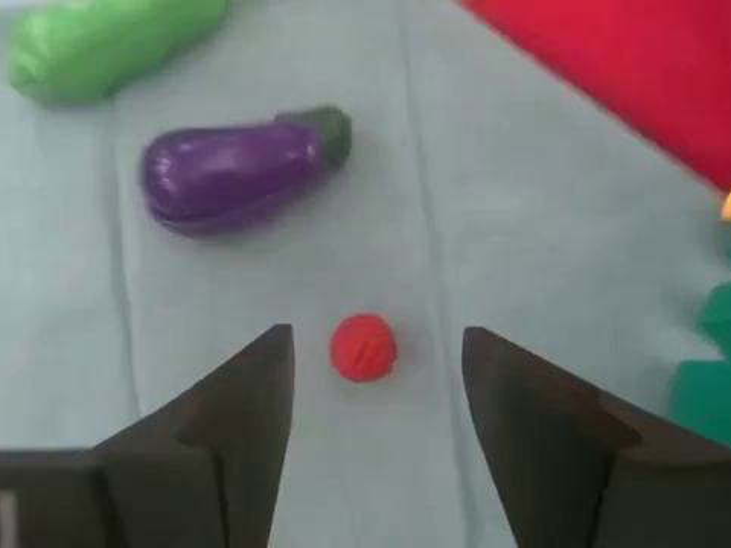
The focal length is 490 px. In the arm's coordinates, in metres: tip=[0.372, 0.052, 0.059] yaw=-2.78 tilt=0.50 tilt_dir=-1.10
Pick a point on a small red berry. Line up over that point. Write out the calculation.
Small red berry: pixel (363, 349)
Spot straight below the gripper: (380, 350)
Gap right in the image ≈ -0.006 m
Gap up in the image ≈ 0.000 m
Image right, in the arm's axes = (cos(yaw), sin(yaw)) = (cos(-2.78), sin(-2.78)) = (-0.935, -0.354)
Image up, in the arm's axes = (-sin(yaw), cos(yaw)) = (0.354, -0.935)
Move = gap right × image right + gap up × image up = -0.006 × (-0.935, -0.354) + 0.000 × (0.354, -0.935) = (0.006, 0.002) m
New position = tip + move = (0.372, 0.052) + (0.006, 0.002) = (0.378, 0.054) m
Distance to move = √(0.006² + 0.002²) = 0.006 m
Lined up before the move (within 0.02 m)? 0.006 < 0.02, so yes
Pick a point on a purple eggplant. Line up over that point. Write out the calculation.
Purple eggplant: pixel (235, 169)
Spot straight below the gripper: (380, 350)
Gap right in the image ≈ -0.046 m
Gap up in the image ≈ 0.056 m
Image right, in the arm's axes = (cos(yaw), sin(yaw)) = (cos(-2.78), sin(-2.78)) = (-0.935, -0.354)
Image up, in the arm's axes = (-sin(yaw), cos(yaw)) = (0.354, -0.935)
Move = gap right × image right + gap up × image up = -0.046 × (-0.935, -0.354) + 0.056 × (0.354, -0.935) = (0.063, -0.036) m
New position = tip + move = (0.372, 0.052) + (0.063, -0.036) = (0.435, 0.016) m
Distance to move = √(0.063² + (-0.036)²) = 0.073 m
Lined up before the move (within 0.02 m)? 0.073 ≥ 0.02, so no
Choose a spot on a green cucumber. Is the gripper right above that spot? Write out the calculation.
Green cucumber: pixel (104, 47)
Spot straight below the gripper: (380, 350)
Gap right in the image ≈ -0.093 m
Gap up in the image ≈ 0.102 m
Image right, in the arm's axes = (cos(yaw), sin(yaw)) = (cos(-2.78), sin(-2.78)) = (-0.935, -0.354)
Image up, in the arm's axes = (-sin(yaw), cos(yaw)) = (0.354, -0.935)
Move = gap right × image right + gap up × image up = -0.093 × (-0.935, -0.354) + 0.102 × (0.354, -0.935) = (0.123, -0.062) m
New position = tip + move = (0.372, 0.052) + (0.123, -0.062) = (0.495, -0.010) m
Distance to move = √(0.123² + (-0.062)²) = 0.138 m
Lined up (within 0.02 m)? 0.138 ≥ 0.02, so no
